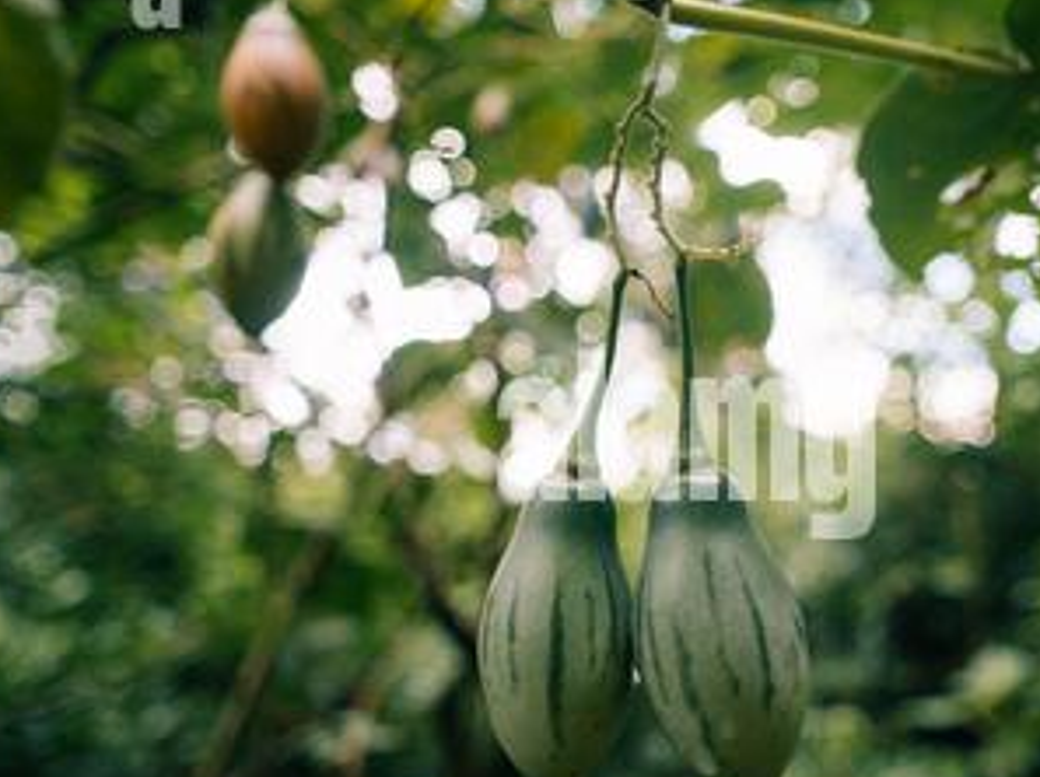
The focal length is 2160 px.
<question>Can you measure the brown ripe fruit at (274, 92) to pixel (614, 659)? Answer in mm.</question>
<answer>231 millimetres</answer>
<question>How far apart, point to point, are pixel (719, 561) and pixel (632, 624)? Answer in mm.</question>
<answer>38 millimetres</answer>
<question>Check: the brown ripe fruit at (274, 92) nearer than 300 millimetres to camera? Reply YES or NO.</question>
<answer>NO</answer>
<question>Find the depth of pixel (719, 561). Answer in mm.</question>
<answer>709 millimetres</answer>
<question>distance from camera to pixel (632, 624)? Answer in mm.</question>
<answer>722 millimetres</answer>
